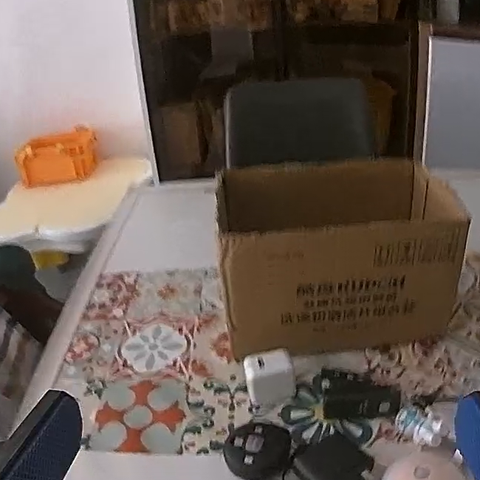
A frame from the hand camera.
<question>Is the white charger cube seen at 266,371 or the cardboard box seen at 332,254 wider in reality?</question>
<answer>The cardboard box.</answer>
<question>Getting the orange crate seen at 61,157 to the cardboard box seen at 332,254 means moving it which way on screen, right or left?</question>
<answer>Right.</answer>
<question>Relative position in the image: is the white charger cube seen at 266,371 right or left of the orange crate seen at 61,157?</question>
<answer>Right.</answer>
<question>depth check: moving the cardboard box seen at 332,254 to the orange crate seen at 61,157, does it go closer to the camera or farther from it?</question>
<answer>Farther.</answer>
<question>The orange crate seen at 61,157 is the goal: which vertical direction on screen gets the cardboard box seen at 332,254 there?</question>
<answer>Up.</answer>
